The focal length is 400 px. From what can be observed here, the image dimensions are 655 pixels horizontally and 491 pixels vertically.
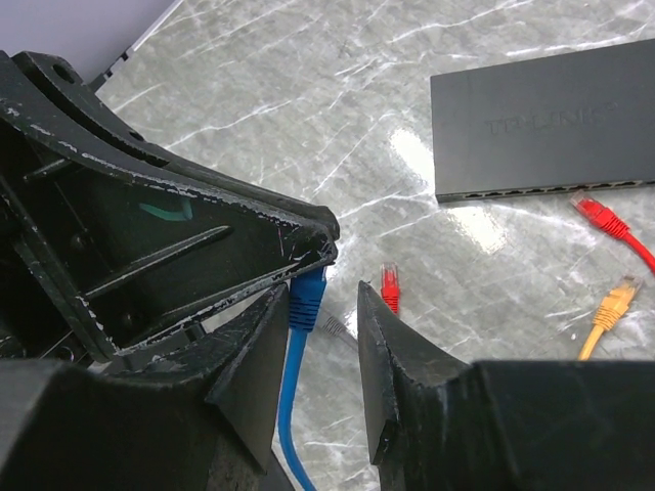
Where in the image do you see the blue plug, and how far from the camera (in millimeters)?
[307,295], 149 millimeters

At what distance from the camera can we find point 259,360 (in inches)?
3.98

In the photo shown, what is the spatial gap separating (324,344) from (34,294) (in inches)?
9.78

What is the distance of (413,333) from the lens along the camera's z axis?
96mm

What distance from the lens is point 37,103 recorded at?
11.6 centimetres

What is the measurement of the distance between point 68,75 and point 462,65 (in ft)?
0.980

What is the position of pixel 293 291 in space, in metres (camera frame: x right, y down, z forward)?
(-0.015, 0.018, 0.149)

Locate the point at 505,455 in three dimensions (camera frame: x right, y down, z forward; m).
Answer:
(0.013, 0.016, 0.030)

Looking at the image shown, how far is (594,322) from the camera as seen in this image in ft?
0.930

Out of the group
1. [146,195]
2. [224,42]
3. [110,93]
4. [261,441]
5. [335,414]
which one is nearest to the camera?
[261,441]

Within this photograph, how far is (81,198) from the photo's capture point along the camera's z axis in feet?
0.416

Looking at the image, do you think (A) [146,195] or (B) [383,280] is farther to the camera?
(B) [383,280]

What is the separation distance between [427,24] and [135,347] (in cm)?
35.4

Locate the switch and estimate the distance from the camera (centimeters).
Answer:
[548, 120], 28.9 centimeters

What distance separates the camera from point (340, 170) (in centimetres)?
36.4

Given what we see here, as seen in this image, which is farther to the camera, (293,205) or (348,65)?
(348,65)

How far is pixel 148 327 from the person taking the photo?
0.138m

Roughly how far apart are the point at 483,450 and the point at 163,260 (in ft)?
0.390

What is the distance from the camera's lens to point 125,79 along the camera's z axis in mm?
469
